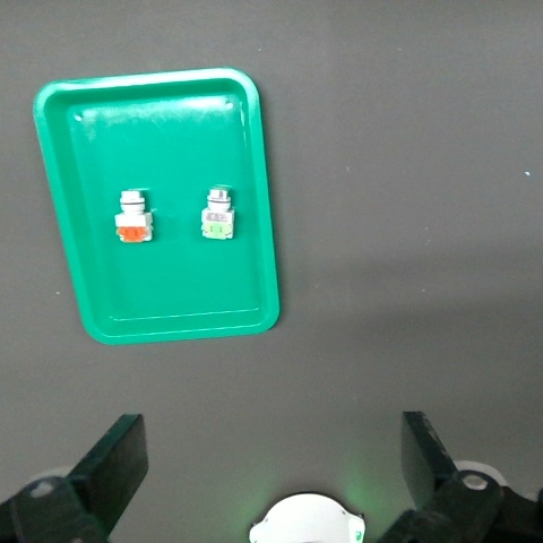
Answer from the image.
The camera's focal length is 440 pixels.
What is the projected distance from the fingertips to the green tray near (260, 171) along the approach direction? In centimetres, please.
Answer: about 38.3 centimetres
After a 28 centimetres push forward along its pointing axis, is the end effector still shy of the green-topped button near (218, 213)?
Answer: yes
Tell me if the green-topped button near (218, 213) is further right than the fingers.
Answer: no
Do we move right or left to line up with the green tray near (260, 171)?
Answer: left
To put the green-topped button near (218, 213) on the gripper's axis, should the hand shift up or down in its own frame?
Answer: up
